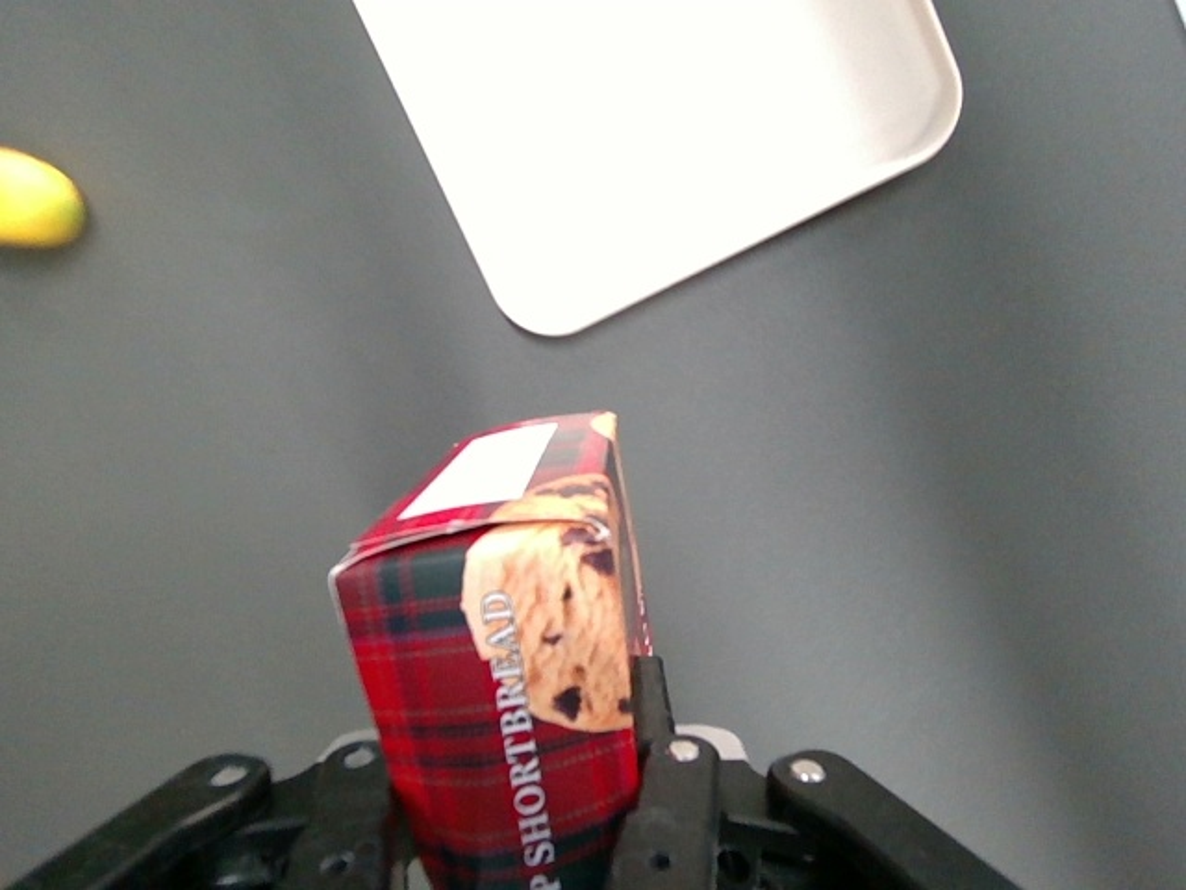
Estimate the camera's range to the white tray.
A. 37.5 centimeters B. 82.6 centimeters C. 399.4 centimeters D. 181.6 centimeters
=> A
